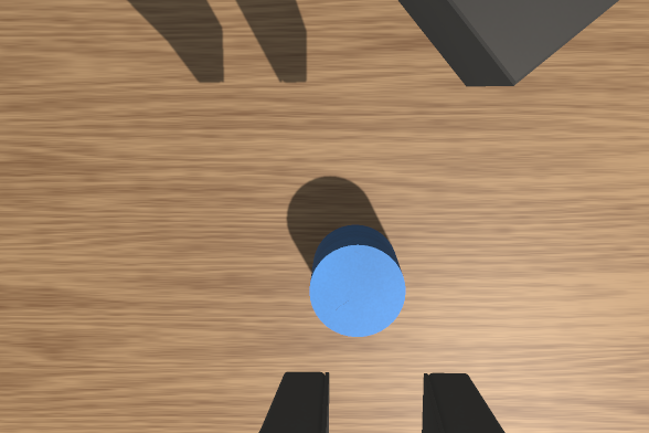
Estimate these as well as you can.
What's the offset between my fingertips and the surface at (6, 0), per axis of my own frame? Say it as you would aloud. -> Left twelve centimetres; up nine centimetres; forward ten centimetres.
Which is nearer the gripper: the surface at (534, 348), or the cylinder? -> The cylinder.
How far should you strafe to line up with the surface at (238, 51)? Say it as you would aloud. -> Left four centimetres.
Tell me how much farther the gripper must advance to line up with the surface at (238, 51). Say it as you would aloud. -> Ten centimetres.
